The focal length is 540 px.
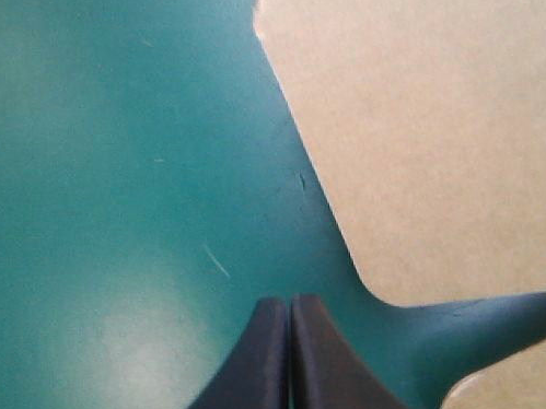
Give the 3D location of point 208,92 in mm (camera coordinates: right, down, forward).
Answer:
(-31, -55, 263)

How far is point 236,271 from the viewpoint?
0.250m

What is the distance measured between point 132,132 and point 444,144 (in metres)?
0.147

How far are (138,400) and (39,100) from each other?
0.508 ft

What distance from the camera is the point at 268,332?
0.098 meters

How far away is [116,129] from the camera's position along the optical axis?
268 millimetres

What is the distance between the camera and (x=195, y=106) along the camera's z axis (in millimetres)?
263

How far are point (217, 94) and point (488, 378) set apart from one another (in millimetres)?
175

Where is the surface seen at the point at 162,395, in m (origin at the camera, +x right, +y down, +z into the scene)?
(-0.050, 0.086, 0.248)

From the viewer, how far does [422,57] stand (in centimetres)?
24.4

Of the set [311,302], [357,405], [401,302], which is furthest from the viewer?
[401,302]

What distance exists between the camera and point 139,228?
25.9 centimetres

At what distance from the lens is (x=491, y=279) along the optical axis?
0.746ft

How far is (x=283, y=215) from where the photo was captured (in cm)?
25.0

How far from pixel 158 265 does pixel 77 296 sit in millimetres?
42

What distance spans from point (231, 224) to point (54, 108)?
10.9cm

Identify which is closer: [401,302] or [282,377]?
[282,377]

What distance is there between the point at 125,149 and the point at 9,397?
0.128 meters

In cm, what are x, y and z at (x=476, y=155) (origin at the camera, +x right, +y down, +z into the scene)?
(8.9, -2.1, 23.5)

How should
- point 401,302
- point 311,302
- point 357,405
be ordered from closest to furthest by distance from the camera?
point 357,405
point 311,302
point 401,302

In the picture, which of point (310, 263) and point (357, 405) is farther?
point (310, 263)

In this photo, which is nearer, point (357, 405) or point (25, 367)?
point (357, 405)

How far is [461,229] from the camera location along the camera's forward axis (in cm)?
23.2
